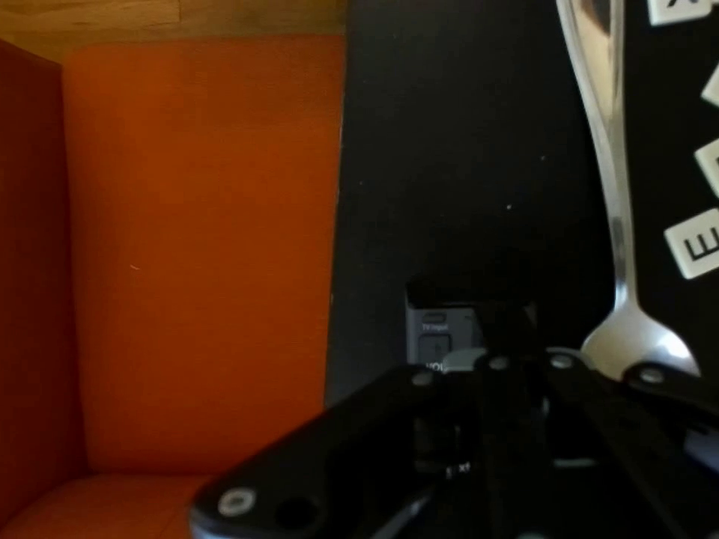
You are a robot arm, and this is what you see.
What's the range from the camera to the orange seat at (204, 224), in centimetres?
68cm
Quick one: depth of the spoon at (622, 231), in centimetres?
18cm
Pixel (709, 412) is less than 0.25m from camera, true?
yes
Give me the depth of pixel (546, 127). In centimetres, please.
19cm
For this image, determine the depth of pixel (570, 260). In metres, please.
0.19m
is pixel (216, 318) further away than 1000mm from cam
no
